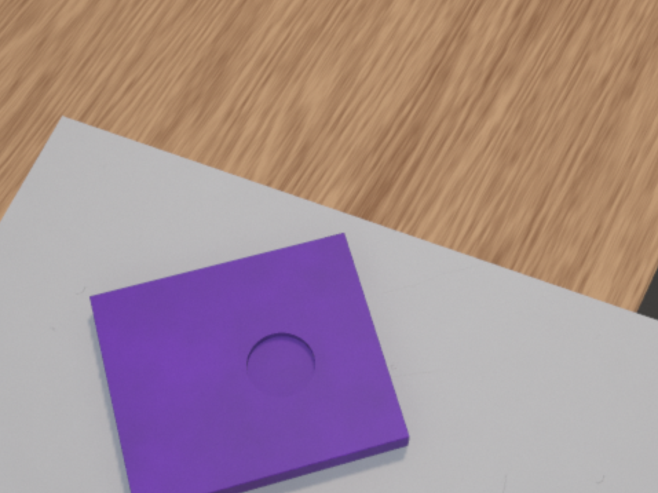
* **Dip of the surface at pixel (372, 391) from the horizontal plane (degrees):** 0
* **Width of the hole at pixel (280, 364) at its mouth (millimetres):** 38
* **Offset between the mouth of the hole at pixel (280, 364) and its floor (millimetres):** 5
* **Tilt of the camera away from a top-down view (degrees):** 27
